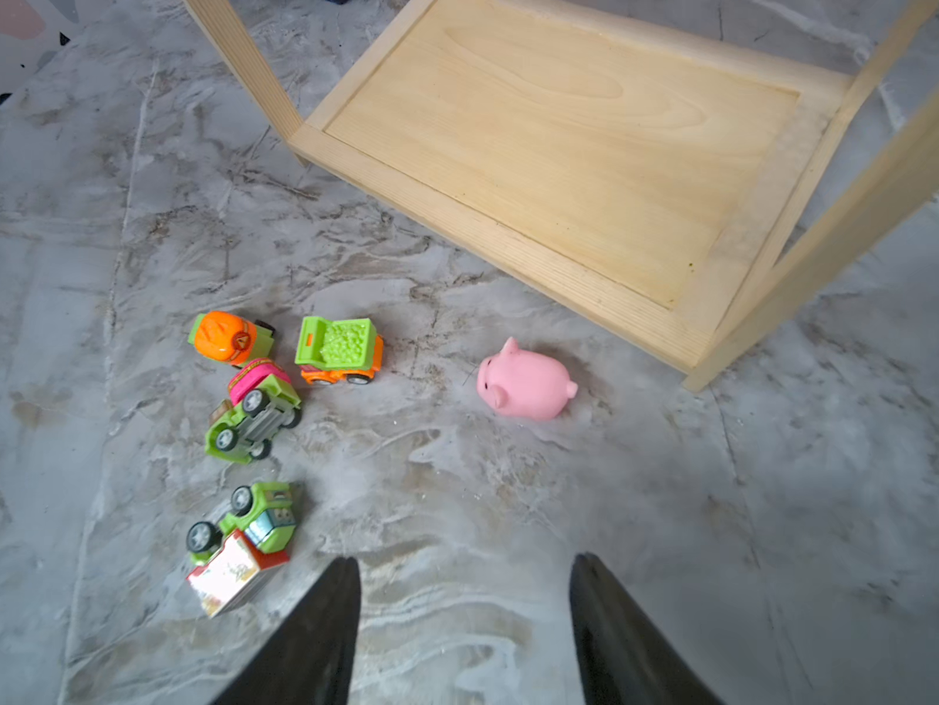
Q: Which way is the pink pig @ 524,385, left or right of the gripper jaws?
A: right
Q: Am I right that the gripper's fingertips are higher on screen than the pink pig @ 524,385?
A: no
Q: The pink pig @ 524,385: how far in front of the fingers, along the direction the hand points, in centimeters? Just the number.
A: 9.6
